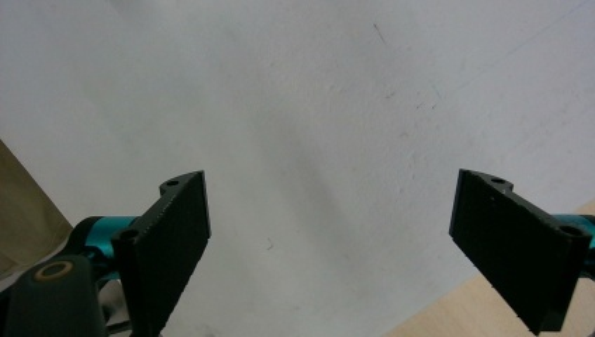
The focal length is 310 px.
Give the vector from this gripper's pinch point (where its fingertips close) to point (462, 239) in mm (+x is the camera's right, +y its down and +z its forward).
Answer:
(44, 16, -16)

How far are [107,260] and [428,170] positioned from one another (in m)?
0.19

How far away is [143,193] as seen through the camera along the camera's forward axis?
0.20 m

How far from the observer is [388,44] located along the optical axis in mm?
197

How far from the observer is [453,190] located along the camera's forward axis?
0.21 meters

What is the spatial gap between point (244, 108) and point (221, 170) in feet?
0.14

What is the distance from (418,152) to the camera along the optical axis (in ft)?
0.68

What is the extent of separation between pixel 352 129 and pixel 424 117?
0.161 ft

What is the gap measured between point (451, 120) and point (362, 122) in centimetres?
6.0

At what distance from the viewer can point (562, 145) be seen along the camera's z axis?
21.0cm

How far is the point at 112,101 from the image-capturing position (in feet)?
0.63

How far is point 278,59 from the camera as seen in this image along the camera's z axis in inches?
7.65

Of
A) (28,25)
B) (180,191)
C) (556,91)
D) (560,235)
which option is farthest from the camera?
(556,91)

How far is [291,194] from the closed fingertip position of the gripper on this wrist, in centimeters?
9.4

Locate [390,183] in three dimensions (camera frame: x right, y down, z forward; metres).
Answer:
(0.064, 0.010, 0.207)

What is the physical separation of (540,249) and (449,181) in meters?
0.15

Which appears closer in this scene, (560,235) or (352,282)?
(560,235)

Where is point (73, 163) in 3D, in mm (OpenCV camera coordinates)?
(-144, -3, 196)

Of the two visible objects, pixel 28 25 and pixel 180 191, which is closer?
pixel 180 191

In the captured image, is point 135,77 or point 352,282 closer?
point 135,77

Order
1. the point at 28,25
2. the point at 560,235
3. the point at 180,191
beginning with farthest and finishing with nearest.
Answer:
the point at 28,25, the point at 180,191, the point at 560,235

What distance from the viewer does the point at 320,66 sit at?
19.6cm

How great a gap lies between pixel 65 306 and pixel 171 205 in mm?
31

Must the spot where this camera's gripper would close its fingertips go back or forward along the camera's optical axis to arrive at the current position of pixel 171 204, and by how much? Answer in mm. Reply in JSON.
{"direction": "back", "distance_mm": 35}

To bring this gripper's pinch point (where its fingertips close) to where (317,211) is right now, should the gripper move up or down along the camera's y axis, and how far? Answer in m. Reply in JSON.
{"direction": "down", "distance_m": 0.023}

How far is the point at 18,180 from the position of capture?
0.971 ft

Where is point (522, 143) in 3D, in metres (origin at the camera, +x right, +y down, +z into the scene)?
(0.155, -0.017, 0.208)
